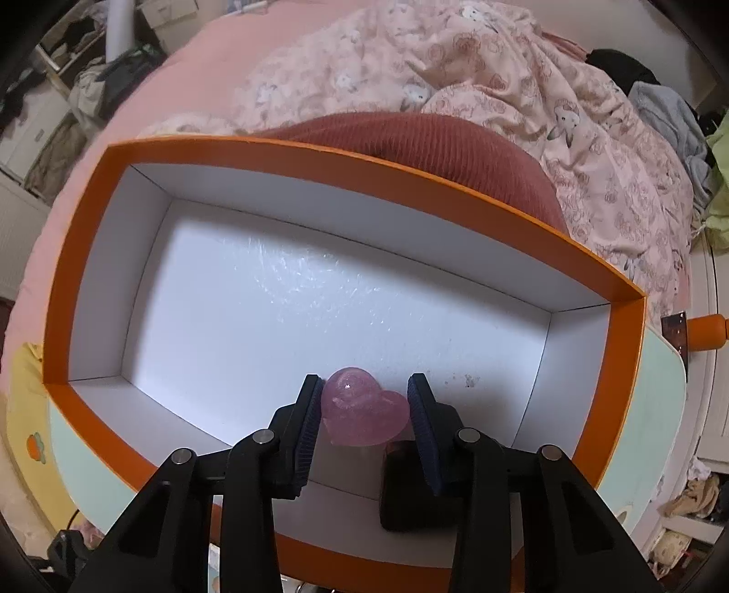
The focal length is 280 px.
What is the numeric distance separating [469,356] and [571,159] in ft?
1.27

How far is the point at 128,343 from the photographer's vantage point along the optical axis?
135mm

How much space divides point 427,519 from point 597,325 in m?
0.11

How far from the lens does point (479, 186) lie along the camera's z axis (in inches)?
5.66

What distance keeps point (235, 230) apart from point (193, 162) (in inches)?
2.02

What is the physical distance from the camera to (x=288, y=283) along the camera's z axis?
0.437ft

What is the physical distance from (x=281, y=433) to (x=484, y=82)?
43.2 cm

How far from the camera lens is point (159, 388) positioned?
132 mm

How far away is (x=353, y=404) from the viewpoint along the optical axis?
108mm

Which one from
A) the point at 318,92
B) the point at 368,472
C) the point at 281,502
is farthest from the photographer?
the point at 318,92

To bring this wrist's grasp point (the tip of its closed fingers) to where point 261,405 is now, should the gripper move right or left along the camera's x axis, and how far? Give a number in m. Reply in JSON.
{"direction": "left", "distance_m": 0.053}

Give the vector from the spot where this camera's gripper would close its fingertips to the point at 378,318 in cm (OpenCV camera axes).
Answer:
(0.6, -3.3, 0.1)

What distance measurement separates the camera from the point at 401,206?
0.09 metres

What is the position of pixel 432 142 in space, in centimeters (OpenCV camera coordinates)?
(4.2, -10.4, 14.8)

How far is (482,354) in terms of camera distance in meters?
0.13

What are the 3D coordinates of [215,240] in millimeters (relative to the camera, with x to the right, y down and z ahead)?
(-83, -39, 137)

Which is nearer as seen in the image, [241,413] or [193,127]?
[241,413]

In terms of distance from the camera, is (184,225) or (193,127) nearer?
(184,225)

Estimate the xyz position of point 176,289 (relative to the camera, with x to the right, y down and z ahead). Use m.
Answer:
(-0.110, -0.012, 0.137)

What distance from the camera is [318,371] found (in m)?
0.13

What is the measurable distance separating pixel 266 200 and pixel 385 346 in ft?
0.28

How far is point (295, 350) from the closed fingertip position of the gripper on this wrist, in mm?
38

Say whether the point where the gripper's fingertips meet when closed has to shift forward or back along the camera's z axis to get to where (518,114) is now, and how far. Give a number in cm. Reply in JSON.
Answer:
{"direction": "forward", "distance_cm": 13.8}

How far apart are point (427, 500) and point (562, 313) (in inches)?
4.28

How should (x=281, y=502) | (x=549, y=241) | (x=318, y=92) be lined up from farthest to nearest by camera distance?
(x=318, y=92) → (x=281, y=502) → (x=549, y=241)

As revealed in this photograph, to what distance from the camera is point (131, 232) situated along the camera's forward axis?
0.12m

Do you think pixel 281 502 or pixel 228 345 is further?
pixel 228 345
